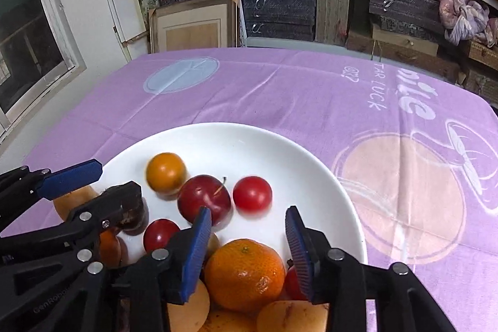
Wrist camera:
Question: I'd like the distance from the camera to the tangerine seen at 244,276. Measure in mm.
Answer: 106 millimeters

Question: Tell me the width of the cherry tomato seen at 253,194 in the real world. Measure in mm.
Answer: 31 millimeters

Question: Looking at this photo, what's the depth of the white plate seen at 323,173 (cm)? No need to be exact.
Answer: 16 centimeters

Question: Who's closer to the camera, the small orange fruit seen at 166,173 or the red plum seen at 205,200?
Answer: the red plum

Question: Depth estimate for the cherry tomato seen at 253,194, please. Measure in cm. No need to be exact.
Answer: 17 centimeters

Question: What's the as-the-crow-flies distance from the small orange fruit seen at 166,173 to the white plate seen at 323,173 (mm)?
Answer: 131 millimeters

